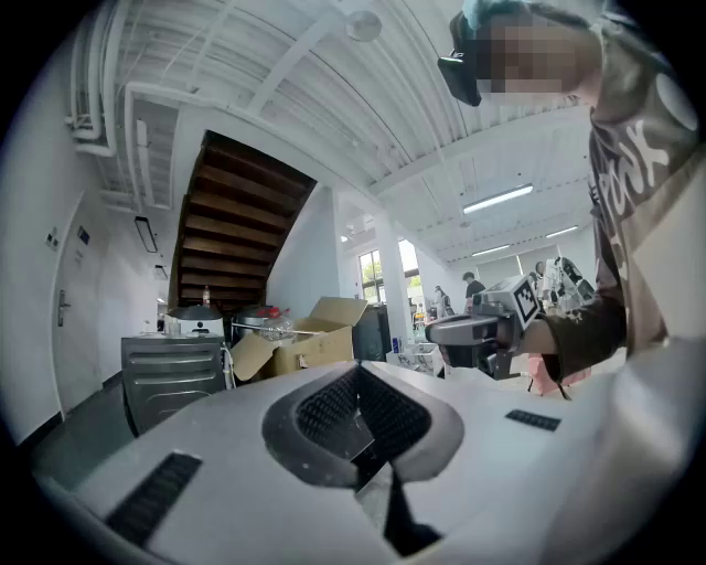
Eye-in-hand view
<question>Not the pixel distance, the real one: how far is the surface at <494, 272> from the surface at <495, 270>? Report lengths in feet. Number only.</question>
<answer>0.2</answer>
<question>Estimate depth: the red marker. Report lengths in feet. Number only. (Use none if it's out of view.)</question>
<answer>none</answer>
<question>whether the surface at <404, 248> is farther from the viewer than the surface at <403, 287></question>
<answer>yes</answer>
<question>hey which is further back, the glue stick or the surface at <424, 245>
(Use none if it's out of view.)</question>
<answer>none</answer>
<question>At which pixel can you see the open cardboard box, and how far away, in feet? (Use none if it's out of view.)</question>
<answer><303, 343>, 3.0 feet</answer>
